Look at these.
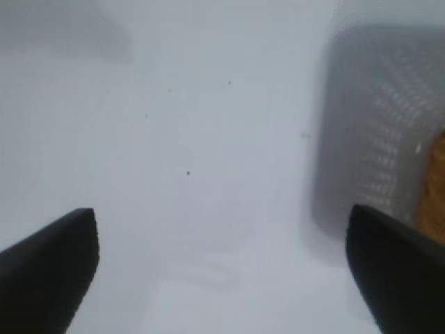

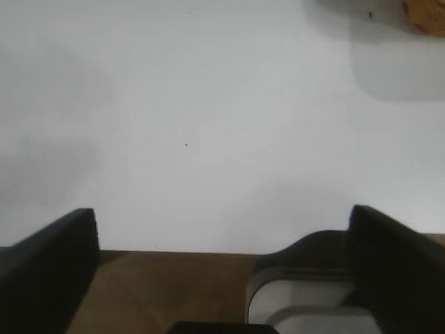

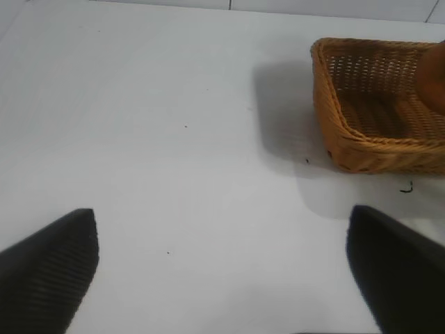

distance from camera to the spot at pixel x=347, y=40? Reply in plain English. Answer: The photo places the spot at pixel x=347, y=40 at a depth of 530 millimetres.
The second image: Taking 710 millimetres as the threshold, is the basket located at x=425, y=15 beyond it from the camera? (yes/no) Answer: No.
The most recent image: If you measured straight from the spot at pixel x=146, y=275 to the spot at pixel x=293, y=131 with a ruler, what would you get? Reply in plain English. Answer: The distance of the spot at pixel x=146, y=275 from the spot at pixel x=293, y=131 is about 288 millimetres.
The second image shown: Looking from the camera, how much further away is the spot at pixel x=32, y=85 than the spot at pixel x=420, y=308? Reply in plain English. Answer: Depth-wise, the spot at pixel x=32, y=85 exceeds the spot at pixel x=420, y=308 by 309 millimetres.
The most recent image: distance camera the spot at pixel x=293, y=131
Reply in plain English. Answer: The camera is separated from the spot at pixel x=293, y=131 by 533 millimetres.
